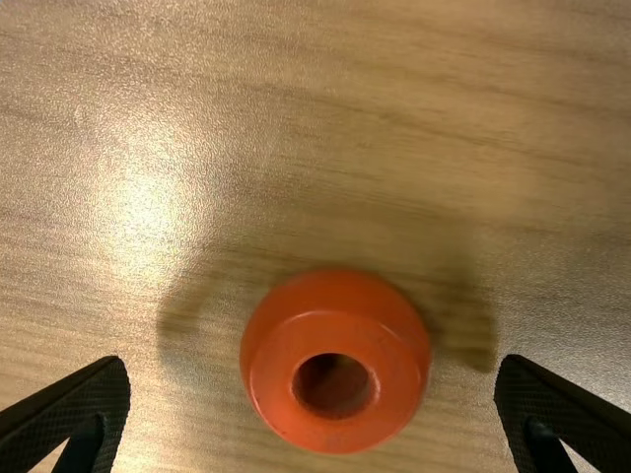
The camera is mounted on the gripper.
viewer distance to the spot at <525, 426>: 83 millimetres
camera range to the spot at <265, 439>: 113 millimetres
range to the spot at <356, 441>: 86 millimetres
the spot at <460, 385> distance to camera: 102 millimetres
range the spot at <228, 265> to the spot at <356, 441>: 51 millimetres
the spot at <101, 56> camera depth: 84 millimetres
